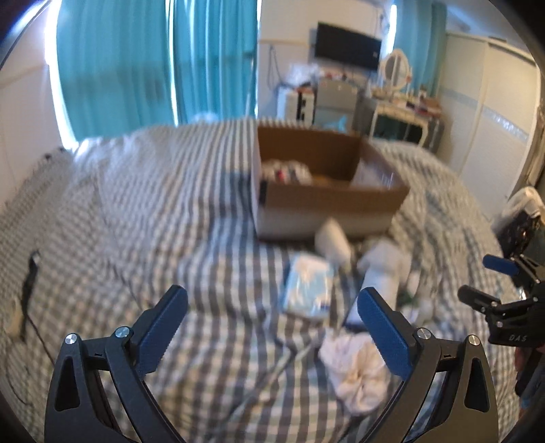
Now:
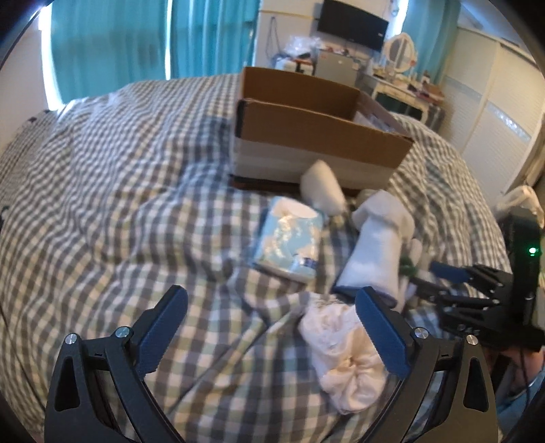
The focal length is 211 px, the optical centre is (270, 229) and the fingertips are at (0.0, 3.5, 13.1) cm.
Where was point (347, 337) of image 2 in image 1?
[354, 357]
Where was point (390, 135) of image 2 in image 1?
[387, 190]
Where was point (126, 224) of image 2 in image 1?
[169, 278]
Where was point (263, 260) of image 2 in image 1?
[290, 307]
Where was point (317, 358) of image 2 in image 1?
[332, 375]
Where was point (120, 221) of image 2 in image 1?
[163, 276]
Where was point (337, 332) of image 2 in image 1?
[346, 354]
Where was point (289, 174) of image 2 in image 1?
[305, 230]
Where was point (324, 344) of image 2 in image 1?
[336, 364]
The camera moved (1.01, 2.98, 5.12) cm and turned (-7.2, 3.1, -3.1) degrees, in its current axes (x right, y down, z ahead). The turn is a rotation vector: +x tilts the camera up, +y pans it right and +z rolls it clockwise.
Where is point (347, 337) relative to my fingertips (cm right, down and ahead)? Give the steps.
Match in image 1: (354, 357)
Lens distortion: too large to triangulate
Depth ≈ 12.3 cm
Right of the camera ≈ 5.3 cm
Down from the camera ≈ 7.4 cm
From the fingertips = (right, down, depth) − fingertips = (5.3, 7.4, 12.3) − (0.0, 3.5, 13.1) = (5.3, 3.9, -0.8) cm
Between the fingers? no
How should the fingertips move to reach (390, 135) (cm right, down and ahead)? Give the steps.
Match in image 1: (387, 190)
Lens distortion: too large to triangulate
Depth ≈ 18.4 cm
Right of the camera ≈ 13.0 cm
Down from the camera ≈ -10.2 cm
From the fingertips = (right, down, depth) − fingertips = (13.0, -10.2, 18.4) − (0.0, 3.5, 13.1) = (13.0, -13.7, 5.3) cm
Between the fingers? no
